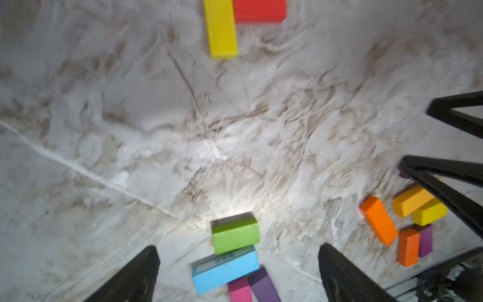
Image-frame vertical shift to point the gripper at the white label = down
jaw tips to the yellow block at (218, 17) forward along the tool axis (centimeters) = 14.8
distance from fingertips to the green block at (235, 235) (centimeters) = 12.8
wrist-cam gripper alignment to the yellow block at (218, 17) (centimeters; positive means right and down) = [-1.9, -12.8]
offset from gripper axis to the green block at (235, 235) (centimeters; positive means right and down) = [-0.3, 9.3]
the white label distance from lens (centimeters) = 22.8
